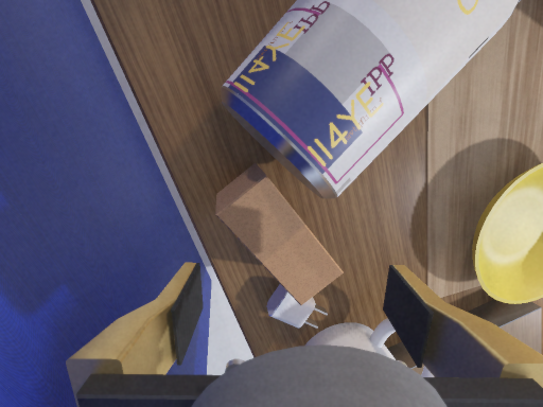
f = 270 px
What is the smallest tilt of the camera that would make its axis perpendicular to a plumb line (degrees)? 70 deg.
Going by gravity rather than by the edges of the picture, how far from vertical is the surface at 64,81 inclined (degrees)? 0 deg.
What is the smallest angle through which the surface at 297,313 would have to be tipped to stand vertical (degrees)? 90 deg.
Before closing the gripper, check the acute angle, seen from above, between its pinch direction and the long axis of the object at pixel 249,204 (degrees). 52 deg.
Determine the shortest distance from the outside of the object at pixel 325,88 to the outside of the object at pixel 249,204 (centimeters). 1.0 cm.
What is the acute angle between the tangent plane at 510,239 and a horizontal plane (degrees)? 0 deg.
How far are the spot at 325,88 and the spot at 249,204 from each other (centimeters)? 6.2 cm.
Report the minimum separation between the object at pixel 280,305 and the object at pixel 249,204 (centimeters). 0.8 cm.
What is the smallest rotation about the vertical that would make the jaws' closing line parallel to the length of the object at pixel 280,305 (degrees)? 32 deg.
